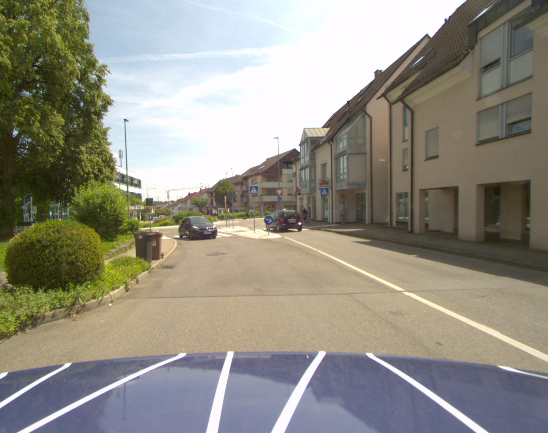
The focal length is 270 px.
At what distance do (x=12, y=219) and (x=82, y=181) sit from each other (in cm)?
405

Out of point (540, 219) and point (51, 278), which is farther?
point (540, 219)

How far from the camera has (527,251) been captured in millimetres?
9639

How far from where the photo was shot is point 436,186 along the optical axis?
13.7m

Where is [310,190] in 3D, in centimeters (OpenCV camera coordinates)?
(348, -281, 2999)

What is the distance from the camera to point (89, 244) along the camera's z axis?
14.6ft

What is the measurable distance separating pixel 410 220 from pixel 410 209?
0.62 m

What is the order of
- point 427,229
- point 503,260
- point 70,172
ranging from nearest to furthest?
point 503,260 < point 70,172 < point 427,229

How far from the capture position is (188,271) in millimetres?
7469

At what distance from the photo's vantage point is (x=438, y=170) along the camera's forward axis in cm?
1356

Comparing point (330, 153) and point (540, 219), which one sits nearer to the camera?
point (540, 219)

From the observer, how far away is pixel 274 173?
58.9 metres

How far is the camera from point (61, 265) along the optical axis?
387 cm

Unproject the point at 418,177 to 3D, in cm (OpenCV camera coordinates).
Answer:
(691, -192, 1485)

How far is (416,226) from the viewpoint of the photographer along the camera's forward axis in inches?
597

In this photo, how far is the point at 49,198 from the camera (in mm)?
14309

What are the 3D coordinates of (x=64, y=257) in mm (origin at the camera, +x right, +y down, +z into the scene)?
(-3446, 670, 3934)

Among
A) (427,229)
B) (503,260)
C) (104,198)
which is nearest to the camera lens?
(503,260)

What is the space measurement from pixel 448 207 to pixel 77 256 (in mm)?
16553

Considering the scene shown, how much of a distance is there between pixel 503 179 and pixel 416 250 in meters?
3.94

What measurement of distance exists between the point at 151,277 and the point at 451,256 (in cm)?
863

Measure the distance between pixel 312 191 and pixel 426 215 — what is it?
56.3ft

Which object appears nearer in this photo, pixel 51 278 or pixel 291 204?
pixel 51 278
